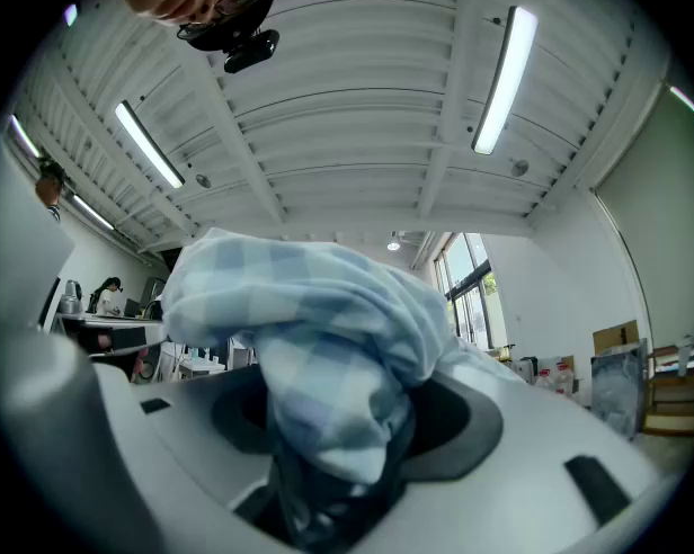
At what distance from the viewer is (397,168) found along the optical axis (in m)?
1.62

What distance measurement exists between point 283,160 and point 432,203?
176.2 cm

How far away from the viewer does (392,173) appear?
169.5 cm

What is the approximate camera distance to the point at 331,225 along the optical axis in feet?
7.23

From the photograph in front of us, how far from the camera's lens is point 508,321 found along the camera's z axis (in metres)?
2.49

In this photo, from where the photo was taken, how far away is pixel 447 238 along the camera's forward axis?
559.0cm

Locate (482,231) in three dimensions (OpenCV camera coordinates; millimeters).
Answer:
(1969, -663, 2020)

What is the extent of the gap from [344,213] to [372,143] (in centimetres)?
103.4

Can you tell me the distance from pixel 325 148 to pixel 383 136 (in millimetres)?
542

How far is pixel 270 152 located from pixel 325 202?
915 millimetres

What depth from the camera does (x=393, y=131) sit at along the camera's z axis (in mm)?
1237

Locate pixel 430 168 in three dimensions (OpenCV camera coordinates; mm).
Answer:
(874, -1146, 1489)

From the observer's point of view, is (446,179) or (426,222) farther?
(426,222)

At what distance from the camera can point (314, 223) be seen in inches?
88.00

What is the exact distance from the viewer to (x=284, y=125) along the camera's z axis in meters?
1.21

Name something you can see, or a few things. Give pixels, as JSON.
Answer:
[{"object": "cloth", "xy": [317, 347]}]

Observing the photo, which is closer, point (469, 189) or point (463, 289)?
point (469, 189)
